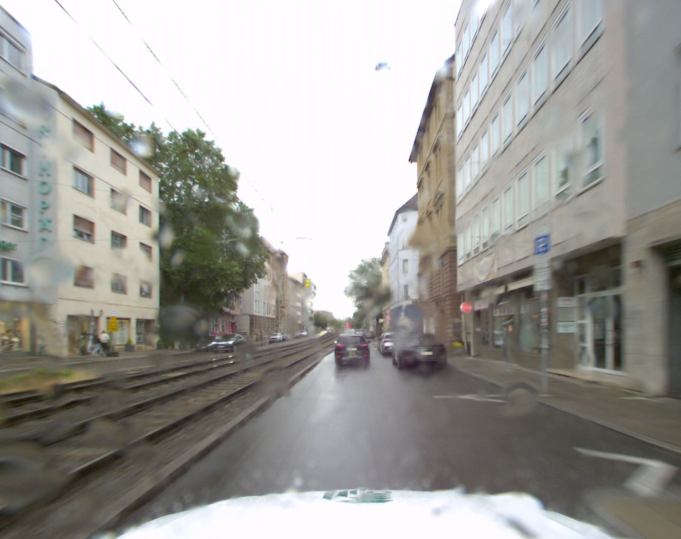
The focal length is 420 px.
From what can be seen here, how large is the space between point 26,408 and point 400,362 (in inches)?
471

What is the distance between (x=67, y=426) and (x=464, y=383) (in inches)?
366

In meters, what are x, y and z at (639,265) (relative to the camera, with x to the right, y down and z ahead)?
(6.25, -0.05, 8.68)

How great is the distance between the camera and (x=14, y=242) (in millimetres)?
25935

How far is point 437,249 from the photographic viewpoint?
2985cm

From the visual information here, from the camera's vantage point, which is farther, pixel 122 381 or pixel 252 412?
pixel 122 381

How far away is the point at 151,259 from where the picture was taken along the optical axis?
39.7m

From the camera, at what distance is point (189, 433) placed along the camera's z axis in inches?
242

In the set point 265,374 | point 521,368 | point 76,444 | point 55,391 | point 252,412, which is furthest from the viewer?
point 265,374

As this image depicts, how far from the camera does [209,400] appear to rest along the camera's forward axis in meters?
9.57

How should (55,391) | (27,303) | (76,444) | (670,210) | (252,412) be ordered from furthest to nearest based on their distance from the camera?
(27,303) > (55,391) > (670,210) > (252,412) > (76,444)

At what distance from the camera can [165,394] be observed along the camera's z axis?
948cm

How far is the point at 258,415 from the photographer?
25.4 feet

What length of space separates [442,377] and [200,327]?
154 ft

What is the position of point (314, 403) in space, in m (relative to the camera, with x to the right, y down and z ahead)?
(-0.55, 2.82, 8.59)

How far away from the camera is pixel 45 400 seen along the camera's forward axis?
979 cm

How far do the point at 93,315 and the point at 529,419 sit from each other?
31390mm

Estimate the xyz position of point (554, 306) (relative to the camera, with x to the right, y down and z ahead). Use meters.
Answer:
(6.87, 1.21, 13.19)

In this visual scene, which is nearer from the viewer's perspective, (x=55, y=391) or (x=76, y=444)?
(x=76, y=444)

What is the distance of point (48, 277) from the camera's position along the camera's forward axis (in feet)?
88.3

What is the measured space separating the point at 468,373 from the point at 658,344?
6244mm

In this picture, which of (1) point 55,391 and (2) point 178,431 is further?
(1) point 55,391

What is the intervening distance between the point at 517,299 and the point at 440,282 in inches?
512
